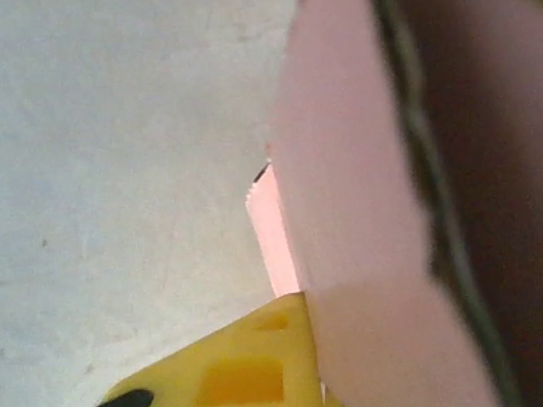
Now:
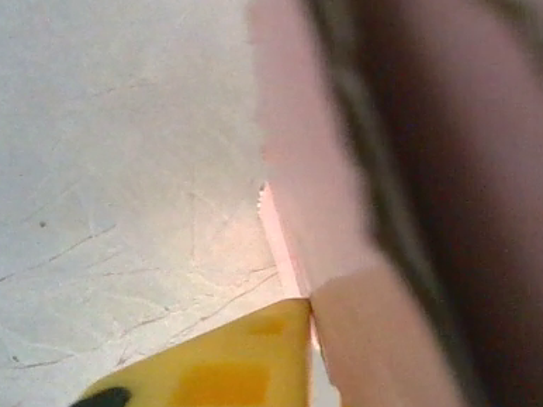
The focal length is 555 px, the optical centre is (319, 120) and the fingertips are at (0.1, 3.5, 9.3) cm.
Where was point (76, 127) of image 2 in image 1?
[85, 167]
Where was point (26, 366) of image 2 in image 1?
[9, 360]
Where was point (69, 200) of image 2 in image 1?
[71, 226]
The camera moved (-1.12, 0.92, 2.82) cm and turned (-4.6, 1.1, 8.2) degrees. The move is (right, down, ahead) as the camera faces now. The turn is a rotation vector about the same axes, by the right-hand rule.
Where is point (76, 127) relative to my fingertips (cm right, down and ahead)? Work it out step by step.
Same point in image 1: (85, 167)
Lens distortion: small
Without the rotation = (85, 167) rotated by (4.6, -1.1, -8.2) degrees = (80, 156)
Disparity in y = 156 - 127 = 29 px
Pixels from centre = 156 - 120 = 36 px
Depth = (focal length · move down - pixels from centre · move ahead) / disparity = (555 · 0.92 - 36 · 2.82) / 29 = (510.6 - 101.52) / 29 = 409.08 / 29 = 14.1 cm
Right of the camera = (x - centre x) · depth / focal length = (76 - 319) · 14.1 / 555 = -6.2 cm
Down from the camera = (y - centre y) · depth / focal length = (127 - 120) · 14.1 / 555 = 0.2 cm
From the fingertips = (right, down, depth) - fingertips = (-6.2, 0.2, 14.1) - (0.1, 3.5, 9.3) = (-6.3, -3.3, 4.8) cm
Between the fingers? no
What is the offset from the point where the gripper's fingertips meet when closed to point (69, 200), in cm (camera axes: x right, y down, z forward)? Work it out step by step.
Same point in image 1: (71, 226)
Lens distortion: small, but the point shifts too little to triangulate reliably
Depth by eye ≈ 13.5 cm
Right of the camera = (x - centre x) · depth / focal length = (69 - 319) · 13.5 / 555 = -6.1 cm
Down from the camera = (y - centre y) · depth / focal length = (200 - 120) · 13.5 / 555 = 1.9 cm
From the fingertips = (right, down, depth) - fingertips = (-6.1, 1.9, 13.5) - (0.1, 3.5, 9.3) = (-6.2, -1.6, 4.2) cm
Between the fingers? no
